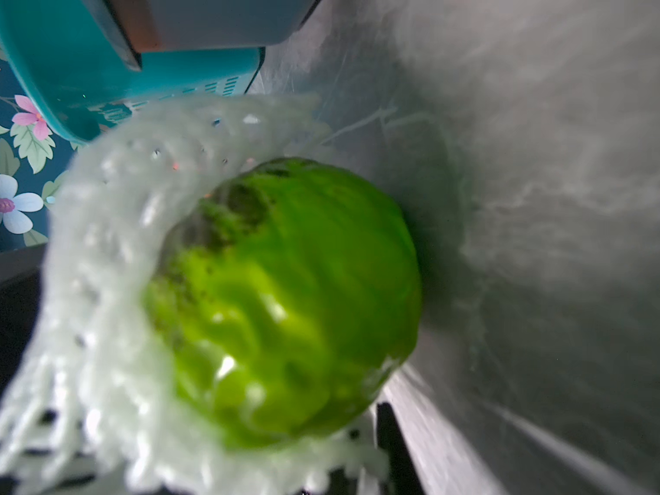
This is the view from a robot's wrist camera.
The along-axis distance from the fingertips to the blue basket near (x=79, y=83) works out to 8.5 centimeters.
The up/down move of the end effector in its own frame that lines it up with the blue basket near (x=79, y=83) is 9.3 centimeters up.
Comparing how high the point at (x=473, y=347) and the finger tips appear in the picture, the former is higher.
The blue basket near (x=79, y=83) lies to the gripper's left.
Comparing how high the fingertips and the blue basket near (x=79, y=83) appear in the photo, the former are lower.
